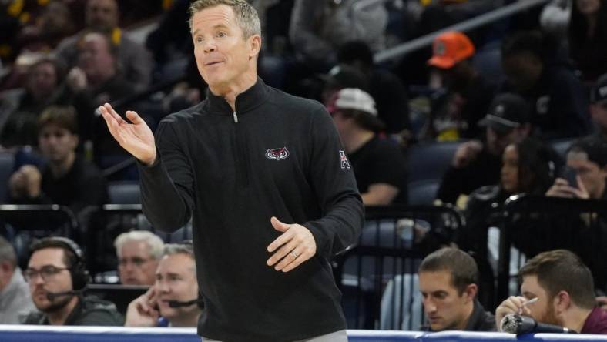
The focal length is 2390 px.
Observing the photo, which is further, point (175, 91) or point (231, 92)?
point (175, 91)

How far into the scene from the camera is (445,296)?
34.8ft

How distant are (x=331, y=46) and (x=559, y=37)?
2272 mm

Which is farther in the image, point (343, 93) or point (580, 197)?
point (343, 93)

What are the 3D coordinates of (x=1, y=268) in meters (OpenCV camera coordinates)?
(-1.69, 0.54, 13.34)

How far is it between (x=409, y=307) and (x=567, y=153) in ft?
4.94

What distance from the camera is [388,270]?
12.7 meters

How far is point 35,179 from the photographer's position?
16.0 m

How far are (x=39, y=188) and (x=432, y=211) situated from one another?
4.69 m

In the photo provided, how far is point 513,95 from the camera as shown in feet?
50.8

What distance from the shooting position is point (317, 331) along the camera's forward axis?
263 inches

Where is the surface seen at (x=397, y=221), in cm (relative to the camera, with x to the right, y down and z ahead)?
(50, 27, 1263)

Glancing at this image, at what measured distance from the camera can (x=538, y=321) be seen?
9703 millimetres

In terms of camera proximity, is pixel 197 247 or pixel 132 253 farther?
pixel 132 253

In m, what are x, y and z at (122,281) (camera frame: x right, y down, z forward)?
(-1.04, 0.63, 13.65)

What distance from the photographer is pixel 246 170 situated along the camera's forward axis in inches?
264

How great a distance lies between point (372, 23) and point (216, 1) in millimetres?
13908

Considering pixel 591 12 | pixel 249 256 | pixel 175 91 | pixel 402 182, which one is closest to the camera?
pixel 249 256

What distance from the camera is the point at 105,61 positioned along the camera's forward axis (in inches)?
829

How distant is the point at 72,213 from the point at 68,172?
1880 millimetres

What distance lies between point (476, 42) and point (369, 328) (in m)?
8.68

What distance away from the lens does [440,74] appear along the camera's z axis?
19.6 m

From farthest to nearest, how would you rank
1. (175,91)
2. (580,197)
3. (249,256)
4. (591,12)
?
1. (175,91)
2. (591,12)
3. (580,197)
4. (249,256)
